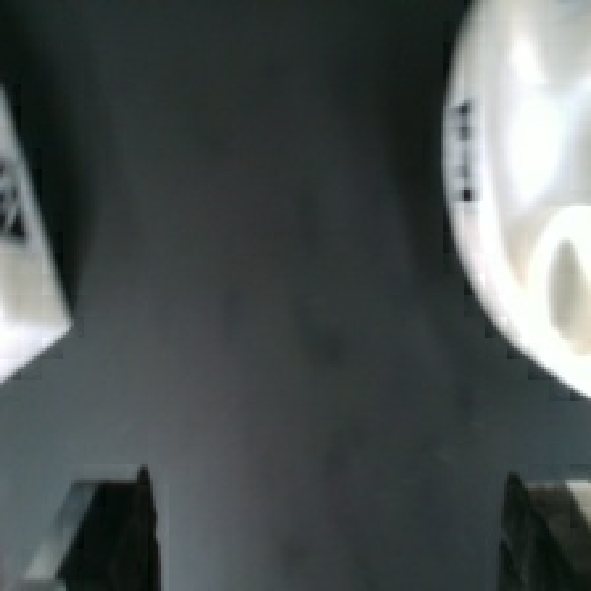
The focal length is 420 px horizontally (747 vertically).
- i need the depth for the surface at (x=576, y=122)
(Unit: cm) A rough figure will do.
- 15 cm.
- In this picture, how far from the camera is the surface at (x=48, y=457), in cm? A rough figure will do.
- 19 cm.
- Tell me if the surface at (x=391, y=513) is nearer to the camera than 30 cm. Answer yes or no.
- Yes.
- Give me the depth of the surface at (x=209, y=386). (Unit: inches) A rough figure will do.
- 7 in.
